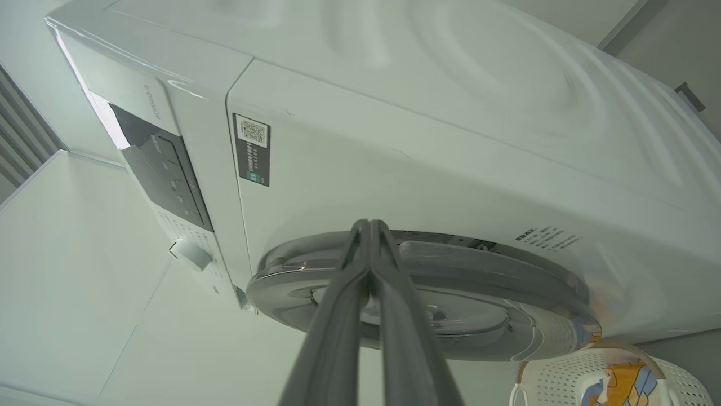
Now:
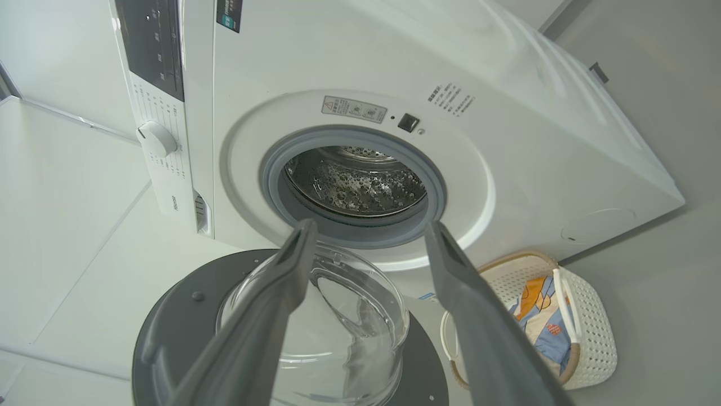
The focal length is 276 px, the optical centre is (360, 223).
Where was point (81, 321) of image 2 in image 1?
[139, 371]
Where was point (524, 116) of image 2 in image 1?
[651, 252]
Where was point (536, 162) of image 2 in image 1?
[655, 287]
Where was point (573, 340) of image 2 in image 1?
out of view
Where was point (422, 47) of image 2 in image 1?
[514, 195]
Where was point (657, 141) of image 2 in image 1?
out of view
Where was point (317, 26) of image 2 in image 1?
[367, 181]
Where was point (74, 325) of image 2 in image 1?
[133, 376]
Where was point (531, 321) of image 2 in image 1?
out of view
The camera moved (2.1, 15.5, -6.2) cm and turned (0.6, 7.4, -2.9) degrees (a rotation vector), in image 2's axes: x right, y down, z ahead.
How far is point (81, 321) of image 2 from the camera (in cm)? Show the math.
Same point in image 1: (139, 371)
Lens distortion: too large to triangulate
Estimated depth ≈ 86.4 cm
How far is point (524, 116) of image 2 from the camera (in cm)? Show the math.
Same point in image 1: (651, 252)
Lens distortion: too large to triangulate
Estimated depth ≈ 30.0 cm
